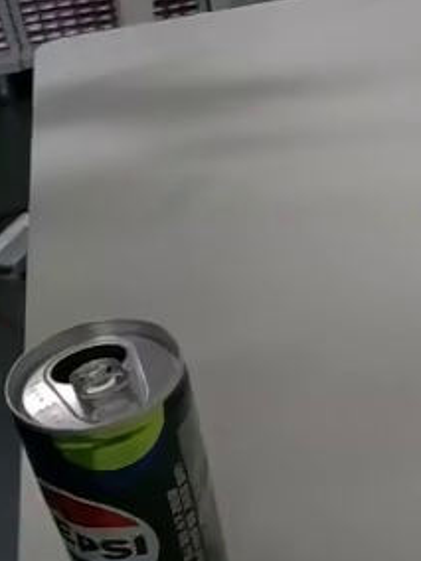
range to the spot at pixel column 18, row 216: 2429 mm
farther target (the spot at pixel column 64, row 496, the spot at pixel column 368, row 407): the spot at pixel column 368, row 407
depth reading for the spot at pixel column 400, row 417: 337 mm
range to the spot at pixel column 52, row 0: 3350 mm
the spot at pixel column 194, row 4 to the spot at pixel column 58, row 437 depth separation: 3209 mm
